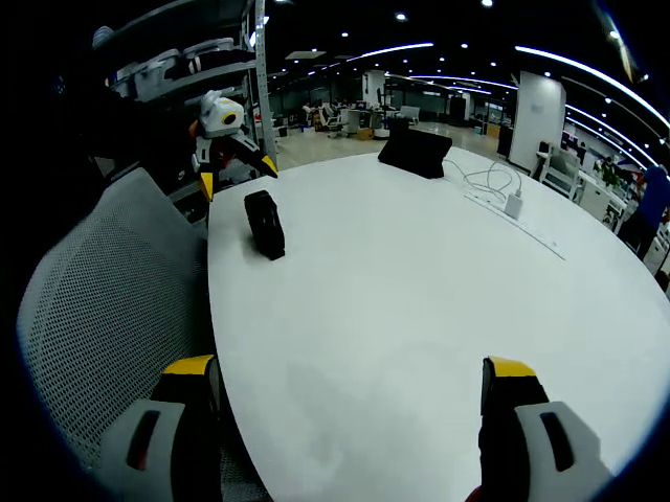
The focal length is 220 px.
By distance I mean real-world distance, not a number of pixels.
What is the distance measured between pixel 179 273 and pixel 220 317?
106 millimetres

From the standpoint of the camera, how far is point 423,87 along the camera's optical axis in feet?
15.623

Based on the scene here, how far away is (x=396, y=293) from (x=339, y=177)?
0.423 meters

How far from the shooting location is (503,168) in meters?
0.740

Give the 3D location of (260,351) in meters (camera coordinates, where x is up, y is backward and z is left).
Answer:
(-0.102, -0.213, 0.090)

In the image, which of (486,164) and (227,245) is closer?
(227,245)

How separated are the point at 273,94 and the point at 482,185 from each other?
6675 millimetres

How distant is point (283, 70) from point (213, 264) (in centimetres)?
702.7

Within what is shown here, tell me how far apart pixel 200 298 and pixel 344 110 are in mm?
5856

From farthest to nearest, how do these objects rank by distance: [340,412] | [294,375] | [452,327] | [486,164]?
[486,164], [452,327], [294,375], [340,412]

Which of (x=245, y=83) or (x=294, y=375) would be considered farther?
(x=245, y=83)

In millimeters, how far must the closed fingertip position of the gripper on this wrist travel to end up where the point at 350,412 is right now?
86

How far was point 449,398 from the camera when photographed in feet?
0.534

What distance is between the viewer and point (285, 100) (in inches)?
199.80

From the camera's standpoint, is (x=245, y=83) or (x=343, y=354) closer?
(x=343, y=354)

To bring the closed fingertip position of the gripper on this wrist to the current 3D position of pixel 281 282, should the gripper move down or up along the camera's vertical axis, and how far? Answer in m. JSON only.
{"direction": "up", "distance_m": 0.027}

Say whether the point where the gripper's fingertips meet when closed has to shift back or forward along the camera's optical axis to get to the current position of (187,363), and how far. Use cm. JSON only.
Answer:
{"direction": "back", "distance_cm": 4.3}

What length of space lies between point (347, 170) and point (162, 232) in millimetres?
520

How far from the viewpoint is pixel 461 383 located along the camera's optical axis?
173 mm

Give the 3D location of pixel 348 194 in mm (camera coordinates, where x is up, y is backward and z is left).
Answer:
(145, -498, -10)

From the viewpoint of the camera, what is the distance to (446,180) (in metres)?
0.569

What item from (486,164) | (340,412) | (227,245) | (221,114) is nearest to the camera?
(340,412)

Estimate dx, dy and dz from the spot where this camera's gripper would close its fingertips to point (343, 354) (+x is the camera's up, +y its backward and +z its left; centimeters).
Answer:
(-3.7, -8.6, 0.4)

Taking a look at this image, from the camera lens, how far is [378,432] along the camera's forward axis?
147 millimetres

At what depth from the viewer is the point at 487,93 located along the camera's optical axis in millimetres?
3946

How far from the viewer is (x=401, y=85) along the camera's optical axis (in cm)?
477.4

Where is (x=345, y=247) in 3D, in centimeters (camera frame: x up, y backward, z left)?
(1.5, -34.6, -0.4)
